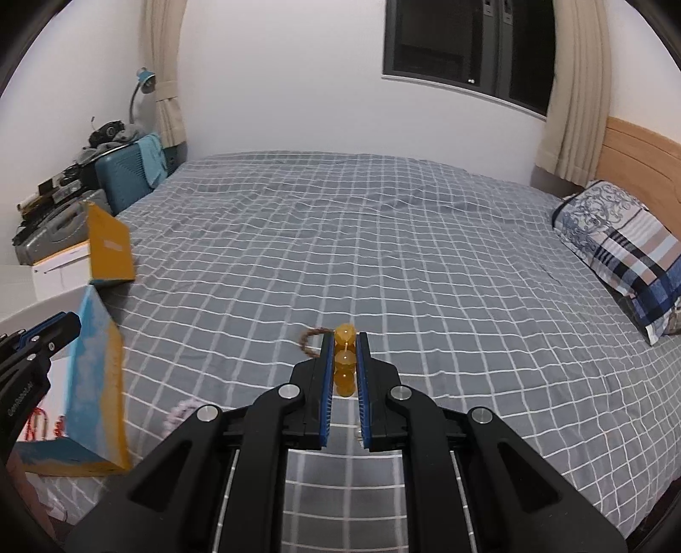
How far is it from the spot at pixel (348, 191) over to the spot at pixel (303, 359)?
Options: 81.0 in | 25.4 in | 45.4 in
25.4 in

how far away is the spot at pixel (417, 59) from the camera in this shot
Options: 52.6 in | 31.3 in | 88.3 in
31.3 in

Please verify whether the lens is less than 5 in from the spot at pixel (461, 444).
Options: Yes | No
Yes

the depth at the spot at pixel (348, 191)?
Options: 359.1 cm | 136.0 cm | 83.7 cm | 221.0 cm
83.7 cm

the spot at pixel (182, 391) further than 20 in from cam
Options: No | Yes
No

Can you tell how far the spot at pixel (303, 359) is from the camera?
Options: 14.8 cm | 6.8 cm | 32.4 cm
32.4 cm

